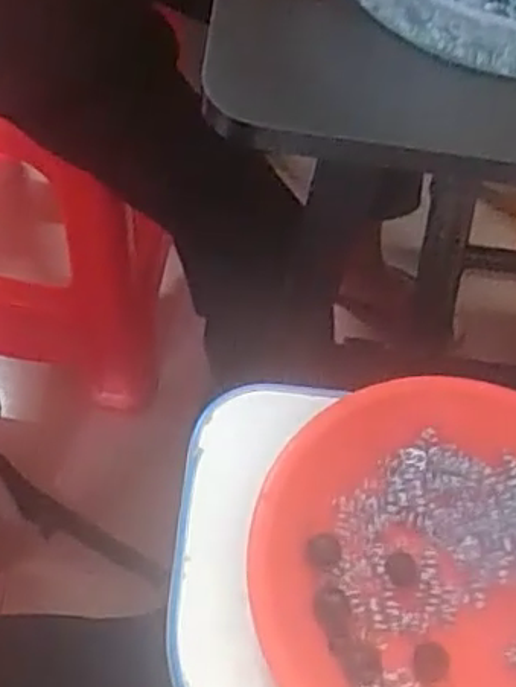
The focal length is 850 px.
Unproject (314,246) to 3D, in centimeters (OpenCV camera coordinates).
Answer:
(5.4, -9.3, 81.5)

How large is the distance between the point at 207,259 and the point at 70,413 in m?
0.38

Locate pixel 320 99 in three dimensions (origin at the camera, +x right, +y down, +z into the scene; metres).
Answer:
(0.037, -0.142, 0.498)

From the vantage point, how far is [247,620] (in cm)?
37.9

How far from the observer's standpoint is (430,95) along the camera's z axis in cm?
48.9

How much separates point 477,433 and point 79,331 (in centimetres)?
69.8

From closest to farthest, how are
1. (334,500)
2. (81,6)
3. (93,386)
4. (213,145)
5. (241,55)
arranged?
(334,500), (241,55), (81,6), (213,145), (93,386)

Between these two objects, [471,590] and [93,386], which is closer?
[471,590]

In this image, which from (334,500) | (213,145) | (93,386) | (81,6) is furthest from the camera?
(93,386)

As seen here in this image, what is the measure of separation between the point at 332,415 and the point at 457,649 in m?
0.12

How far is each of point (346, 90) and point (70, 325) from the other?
61.7 centimetres

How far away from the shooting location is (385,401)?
1.372 feet

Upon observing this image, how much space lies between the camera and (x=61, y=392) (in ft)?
3.58

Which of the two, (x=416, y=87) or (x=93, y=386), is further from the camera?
(x=93, y=386)

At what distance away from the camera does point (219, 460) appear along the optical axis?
42.0cm

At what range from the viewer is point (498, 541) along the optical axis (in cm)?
39.6

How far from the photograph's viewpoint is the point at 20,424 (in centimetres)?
110.8

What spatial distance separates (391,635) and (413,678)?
0.064 feet

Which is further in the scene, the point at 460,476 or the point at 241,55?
the point at 241,55

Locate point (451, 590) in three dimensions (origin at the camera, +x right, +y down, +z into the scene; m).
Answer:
(0.088, 0.113, 0.384)

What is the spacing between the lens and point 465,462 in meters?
0.42

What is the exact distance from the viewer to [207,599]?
1.244 feet

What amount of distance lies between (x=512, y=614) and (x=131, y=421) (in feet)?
2.63
